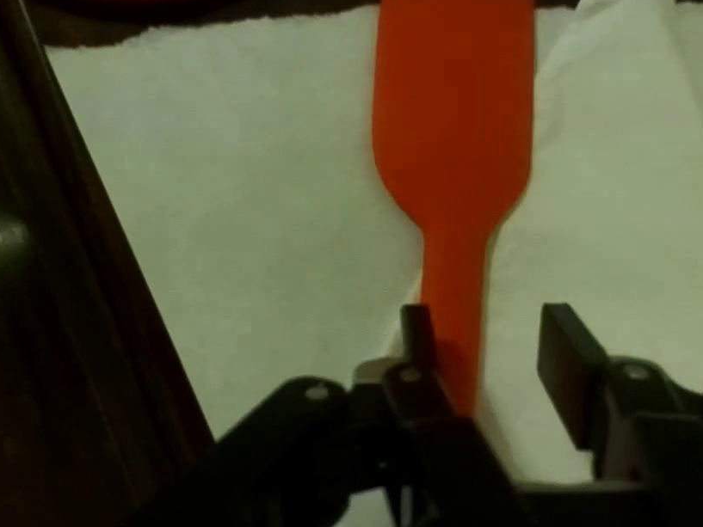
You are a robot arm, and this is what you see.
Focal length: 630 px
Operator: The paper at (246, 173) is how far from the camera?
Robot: 190 mm
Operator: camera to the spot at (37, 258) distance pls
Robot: 183 mm
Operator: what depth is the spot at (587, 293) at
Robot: 216 mm
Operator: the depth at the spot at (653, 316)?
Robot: 223 mm
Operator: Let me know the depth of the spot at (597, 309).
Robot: 217 mm
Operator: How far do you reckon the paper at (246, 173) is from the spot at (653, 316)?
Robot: 151 mm
